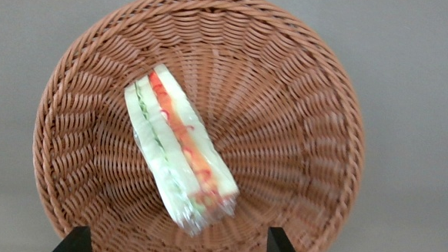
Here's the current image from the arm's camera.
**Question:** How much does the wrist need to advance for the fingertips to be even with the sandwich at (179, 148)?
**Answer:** 5.9 centimetres

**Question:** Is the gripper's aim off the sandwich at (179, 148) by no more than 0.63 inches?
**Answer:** no

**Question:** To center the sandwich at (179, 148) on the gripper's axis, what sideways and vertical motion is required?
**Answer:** left 0.5 centimetres / up 3.4 centimetres

